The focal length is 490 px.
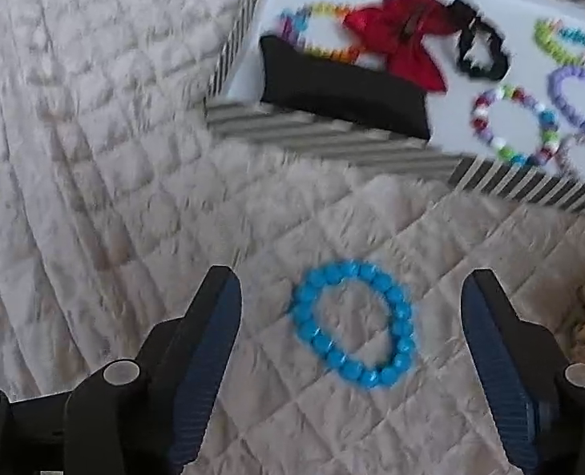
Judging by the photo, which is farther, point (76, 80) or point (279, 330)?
point (76, 80)

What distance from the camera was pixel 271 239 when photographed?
10.31 inches

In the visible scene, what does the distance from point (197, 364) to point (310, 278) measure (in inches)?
6.23

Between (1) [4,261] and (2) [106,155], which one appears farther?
(2) [106,155]

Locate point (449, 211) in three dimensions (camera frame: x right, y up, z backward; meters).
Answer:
(0.092, 0.014, -0.278)

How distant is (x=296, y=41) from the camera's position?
32.0 cm

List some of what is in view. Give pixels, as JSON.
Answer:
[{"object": "blue bracelet", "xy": [353, 333]}]

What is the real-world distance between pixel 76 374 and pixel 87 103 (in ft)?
0.555

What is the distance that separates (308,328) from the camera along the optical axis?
234 millimetres

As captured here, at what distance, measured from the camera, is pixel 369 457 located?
219 mm

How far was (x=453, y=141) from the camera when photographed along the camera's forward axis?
29.8cm

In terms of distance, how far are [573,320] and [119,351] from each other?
24.3 cm

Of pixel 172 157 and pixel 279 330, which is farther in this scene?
pixel 172 157

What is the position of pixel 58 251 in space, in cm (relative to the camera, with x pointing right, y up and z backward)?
(-12.6, -1.1, -24.7)

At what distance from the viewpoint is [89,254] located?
247 mm

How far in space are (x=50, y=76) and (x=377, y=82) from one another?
0.728ft

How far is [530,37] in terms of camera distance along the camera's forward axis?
1.159 feet

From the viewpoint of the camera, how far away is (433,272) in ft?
0.851
